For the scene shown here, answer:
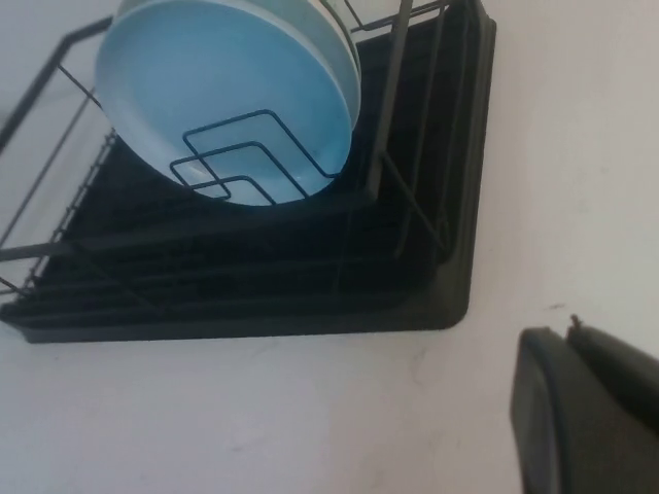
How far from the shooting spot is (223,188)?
19.96 inches

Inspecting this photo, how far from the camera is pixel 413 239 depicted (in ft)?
1.271

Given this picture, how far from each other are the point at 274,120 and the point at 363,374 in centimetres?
19.3

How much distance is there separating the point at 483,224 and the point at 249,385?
0.639 ft

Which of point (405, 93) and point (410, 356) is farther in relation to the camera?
point (405, 93)

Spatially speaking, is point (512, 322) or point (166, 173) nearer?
point (512, 322)

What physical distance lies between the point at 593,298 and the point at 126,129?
35.0 centimetres

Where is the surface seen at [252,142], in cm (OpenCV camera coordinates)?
(-5.1, -8.4, 46.7)

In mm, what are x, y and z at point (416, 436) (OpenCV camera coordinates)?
(54, 104, 355)

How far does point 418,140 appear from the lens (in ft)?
1.432

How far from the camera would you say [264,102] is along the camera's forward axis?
442 mm

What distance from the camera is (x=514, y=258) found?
15.45 inches

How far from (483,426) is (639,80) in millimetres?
262

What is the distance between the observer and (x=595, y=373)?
3.71 inches

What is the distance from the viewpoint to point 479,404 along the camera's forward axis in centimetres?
34.8

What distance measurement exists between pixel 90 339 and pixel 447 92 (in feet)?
1.195

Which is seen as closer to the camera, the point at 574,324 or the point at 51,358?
the point at 574,324

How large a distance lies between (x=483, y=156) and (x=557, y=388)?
38.5 centimetres

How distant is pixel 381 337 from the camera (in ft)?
1.334

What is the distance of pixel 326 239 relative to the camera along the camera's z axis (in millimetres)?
433

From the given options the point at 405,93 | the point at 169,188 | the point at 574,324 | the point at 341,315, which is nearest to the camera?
the point at 574,324

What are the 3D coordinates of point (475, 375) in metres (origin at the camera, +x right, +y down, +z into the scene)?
(0.089, 0.070, 0.359)

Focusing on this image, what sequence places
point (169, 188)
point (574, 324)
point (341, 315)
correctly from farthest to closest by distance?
1. point (169, 188)
2. point (341, 315)
3. point (574, 324)
